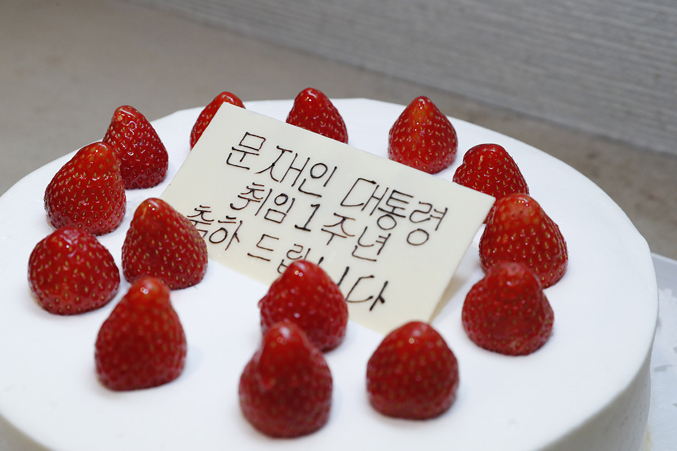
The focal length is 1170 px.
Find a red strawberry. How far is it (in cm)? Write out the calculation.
Location: (286, 384)
Edge pixels: (286, 322), (288, 437)
Span in the image = sqrt((288 - 286)**2 + (437 - 322)**2) = 115 px
Actual span ~ 3.4 cm
Depth = focal length * actual span / span in the image = 1170 * 3.4 / 115 = 34.6 cm
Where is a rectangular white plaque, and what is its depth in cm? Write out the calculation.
Location: (327, 214)
Edge pixels: (183, 163), (460, 260)
Span in the image = sqrt((460 - 183)**2 + (260 - 163)**2) = 293 px
Actual span ~ 10.5 cm
Depth = focal length * actual span / span in the image = 1170 * 10.5 / 293 = 41.9 cm
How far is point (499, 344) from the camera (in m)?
0.380
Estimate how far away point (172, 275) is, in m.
0.403
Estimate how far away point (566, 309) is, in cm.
40.4
